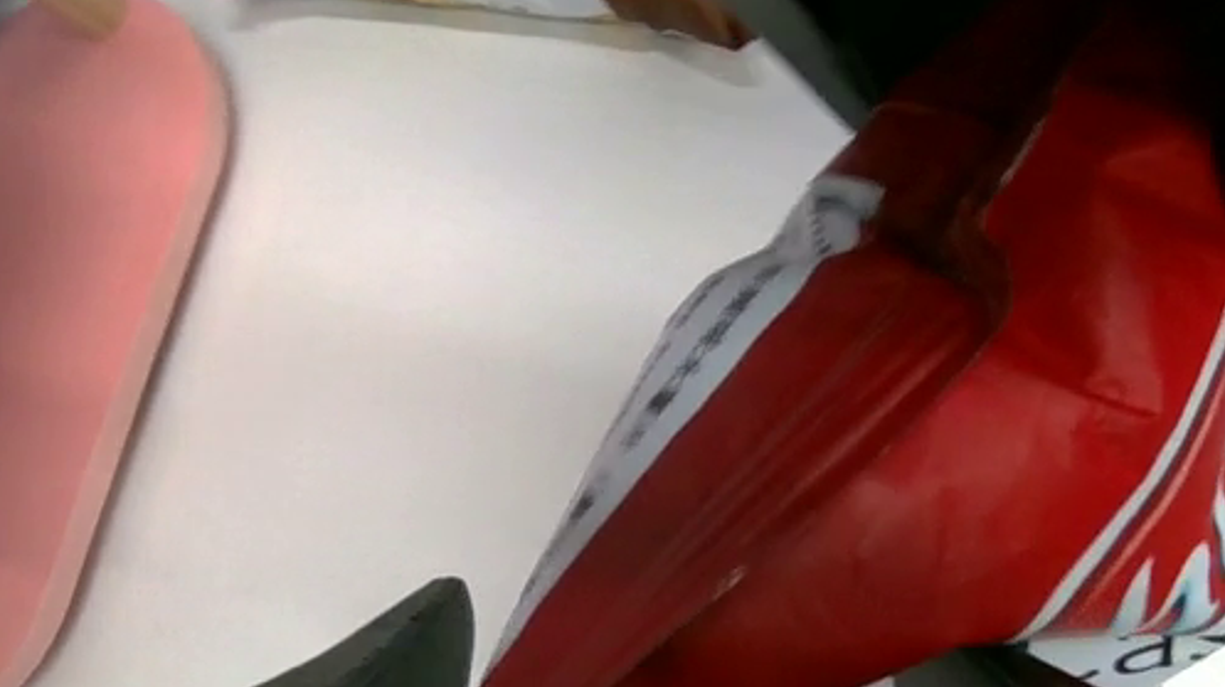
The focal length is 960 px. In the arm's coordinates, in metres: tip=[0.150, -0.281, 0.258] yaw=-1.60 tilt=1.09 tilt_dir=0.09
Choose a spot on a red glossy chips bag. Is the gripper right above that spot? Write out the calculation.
Red glossy chips bag: pixel (903, 444)
Where the gripper would land: (688, 603)
Offset right in the image ≈ 0.034 m
Offset up in the image ≈ 0.009 m
Image right, in the arm's axes = (cos(yaw), sin(yaw)) = (cos(-1.60), sin(-1.60)) = (-0.029, -1.000)
Image up, in the arm's axes = (-sin(yaw), cos(yaw)) = (1.000, -0.029)
Move = offset right × image right + offset up × image up = 0.034 × (-0.029, -1.000) + 0.009 × (1.000, -0.029) = (0.008, -0.034) m
Goal = tip + move = (0.150, -0.281) + (0.008, -0.034) = (0.158, -0.315) m
Distance to move = √(0.008² + (-0.034)²) = 0.035 m
Lined up (within 0.02 m)? 0.035 ≥ 0.02, so no
